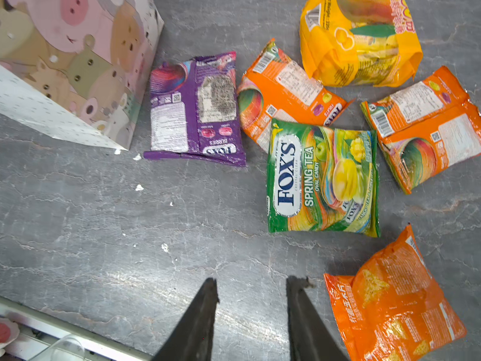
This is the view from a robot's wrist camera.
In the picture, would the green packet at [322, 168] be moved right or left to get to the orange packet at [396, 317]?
right
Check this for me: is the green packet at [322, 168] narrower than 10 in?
yes
